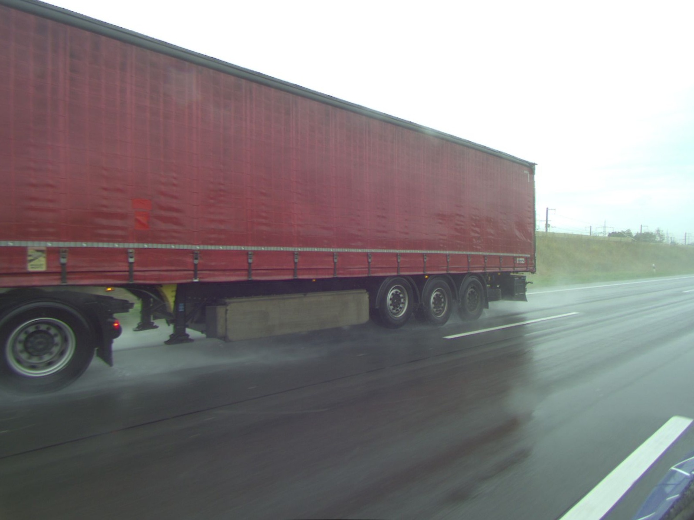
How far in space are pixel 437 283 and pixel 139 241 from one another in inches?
233

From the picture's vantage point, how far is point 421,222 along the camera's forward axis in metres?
8.60

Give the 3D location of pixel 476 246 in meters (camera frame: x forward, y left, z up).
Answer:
(9.82, -2.93, 0.29)

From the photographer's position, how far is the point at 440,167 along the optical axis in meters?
9.05

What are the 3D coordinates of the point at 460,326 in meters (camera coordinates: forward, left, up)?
(8.74, -2.29, -1.28)

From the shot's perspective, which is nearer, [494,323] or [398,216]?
[398,216]

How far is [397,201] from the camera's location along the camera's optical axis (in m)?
8.08

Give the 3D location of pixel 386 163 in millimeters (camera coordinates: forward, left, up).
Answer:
(7917, -728, 1720)

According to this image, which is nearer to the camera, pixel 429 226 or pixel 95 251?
pixel 95 251

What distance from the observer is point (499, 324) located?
9034mm

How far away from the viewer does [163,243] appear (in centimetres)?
522

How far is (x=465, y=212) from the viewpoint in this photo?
9.55 m

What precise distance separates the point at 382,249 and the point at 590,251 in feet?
148

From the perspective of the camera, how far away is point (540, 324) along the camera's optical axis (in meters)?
8.91

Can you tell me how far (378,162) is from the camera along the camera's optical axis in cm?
774

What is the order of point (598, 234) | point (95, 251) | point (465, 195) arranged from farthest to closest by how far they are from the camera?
point (598, 234) > point (465, 195) > point (95, 251)

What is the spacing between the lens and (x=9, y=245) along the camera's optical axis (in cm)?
421

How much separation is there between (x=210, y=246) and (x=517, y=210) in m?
8.34

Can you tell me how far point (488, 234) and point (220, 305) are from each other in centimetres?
661

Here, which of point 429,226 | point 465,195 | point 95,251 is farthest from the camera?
point 465,195

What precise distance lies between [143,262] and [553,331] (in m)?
7.31

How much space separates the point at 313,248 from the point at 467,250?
4272 mm

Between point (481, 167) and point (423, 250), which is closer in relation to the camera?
point (423, 250)
